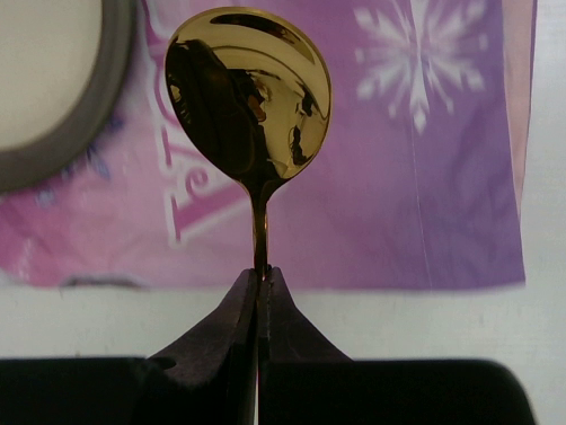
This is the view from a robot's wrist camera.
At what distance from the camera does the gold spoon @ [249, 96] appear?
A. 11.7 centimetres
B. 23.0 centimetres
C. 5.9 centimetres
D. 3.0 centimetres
A
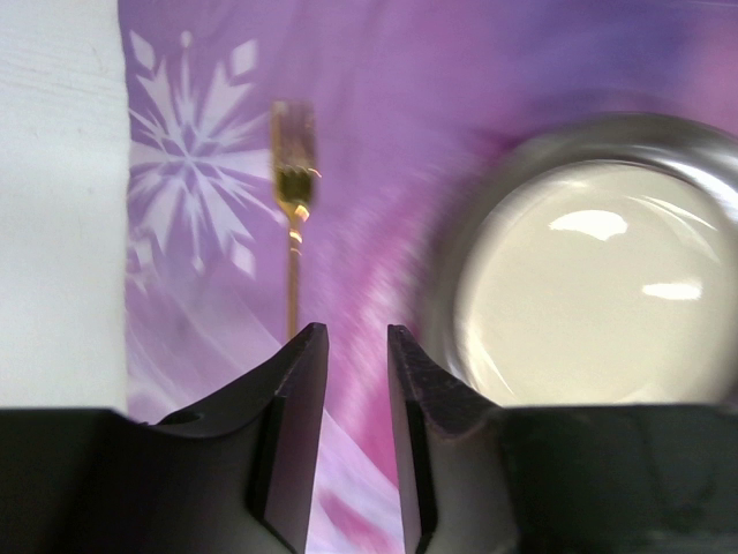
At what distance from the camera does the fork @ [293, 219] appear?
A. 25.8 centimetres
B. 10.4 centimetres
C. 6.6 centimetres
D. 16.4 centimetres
A
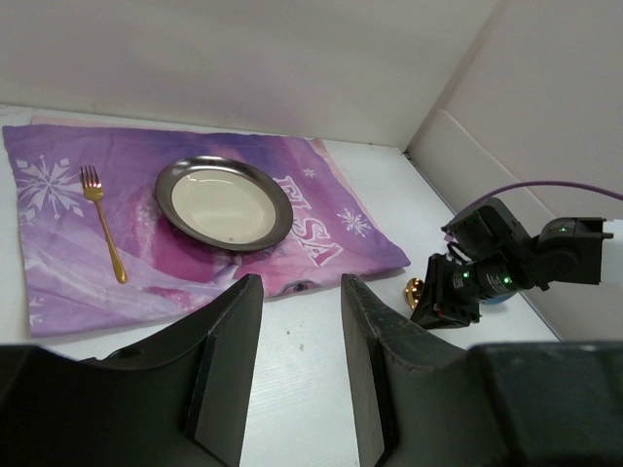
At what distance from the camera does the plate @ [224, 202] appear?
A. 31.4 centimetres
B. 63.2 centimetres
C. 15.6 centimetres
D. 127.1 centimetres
B
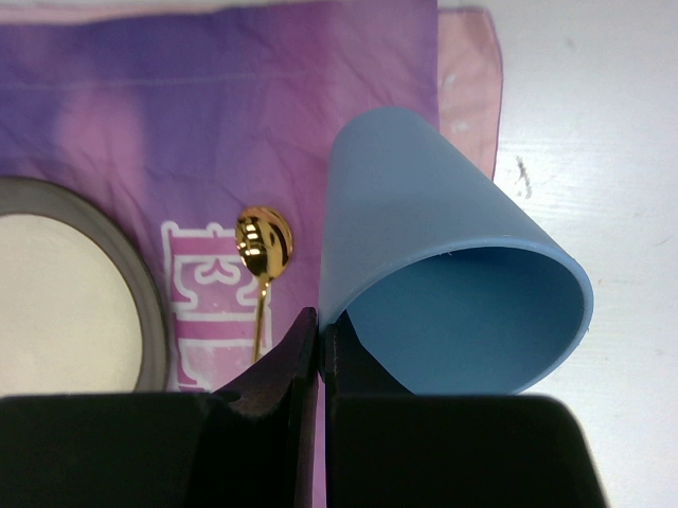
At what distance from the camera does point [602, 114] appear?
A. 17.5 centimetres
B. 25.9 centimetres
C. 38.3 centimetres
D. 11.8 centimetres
B
